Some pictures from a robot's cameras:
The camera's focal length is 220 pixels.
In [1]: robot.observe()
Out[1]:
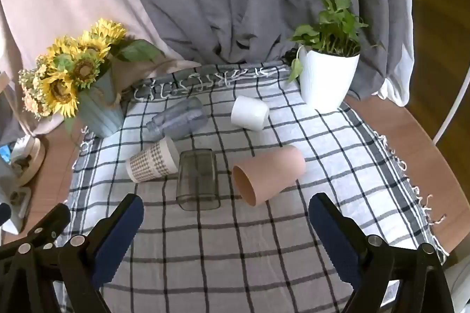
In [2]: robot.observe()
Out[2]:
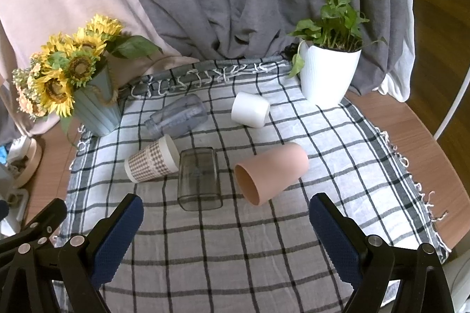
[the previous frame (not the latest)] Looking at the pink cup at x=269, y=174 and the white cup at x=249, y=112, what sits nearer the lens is the pink cup.
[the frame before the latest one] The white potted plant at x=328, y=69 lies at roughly 38.8 cm from the camera.
